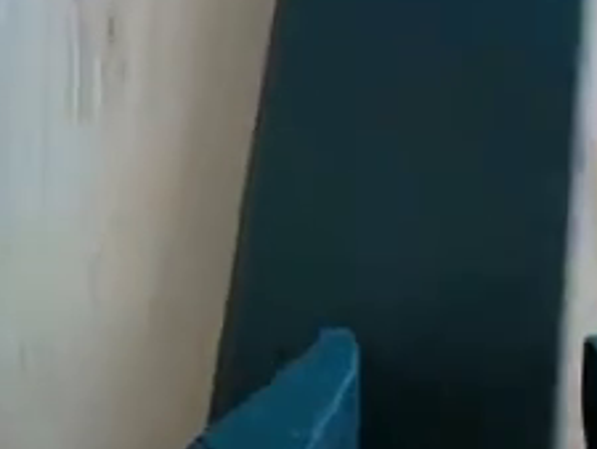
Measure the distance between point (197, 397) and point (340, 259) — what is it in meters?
0.034

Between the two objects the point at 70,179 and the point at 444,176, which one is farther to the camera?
the point at 70,179

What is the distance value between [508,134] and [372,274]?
28 mm

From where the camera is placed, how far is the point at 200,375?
0.448 ft

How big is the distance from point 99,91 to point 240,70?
0.079 feet

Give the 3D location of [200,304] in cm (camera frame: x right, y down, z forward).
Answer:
(-1.5, 1.3, 13.9)

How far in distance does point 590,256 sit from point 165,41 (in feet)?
0.264

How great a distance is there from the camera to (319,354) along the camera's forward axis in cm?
9.8

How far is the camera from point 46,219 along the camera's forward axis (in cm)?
14.6

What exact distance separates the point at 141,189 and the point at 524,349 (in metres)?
0.068

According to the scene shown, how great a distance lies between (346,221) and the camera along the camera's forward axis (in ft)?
0.404

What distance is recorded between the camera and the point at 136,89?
15.0cm

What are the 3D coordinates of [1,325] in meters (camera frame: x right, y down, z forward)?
(-0.046, 0.016, 0.142)

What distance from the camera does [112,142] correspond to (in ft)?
0.485

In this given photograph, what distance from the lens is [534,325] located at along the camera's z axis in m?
0.114

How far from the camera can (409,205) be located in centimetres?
12.2

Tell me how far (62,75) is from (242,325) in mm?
59

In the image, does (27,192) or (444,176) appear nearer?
(444,176)

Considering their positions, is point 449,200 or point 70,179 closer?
point 449,200

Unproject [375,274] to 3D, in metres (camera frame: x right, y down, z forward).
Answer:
(0.011, 0.007, 0.120)

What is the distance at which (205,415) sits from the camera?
0.135 m
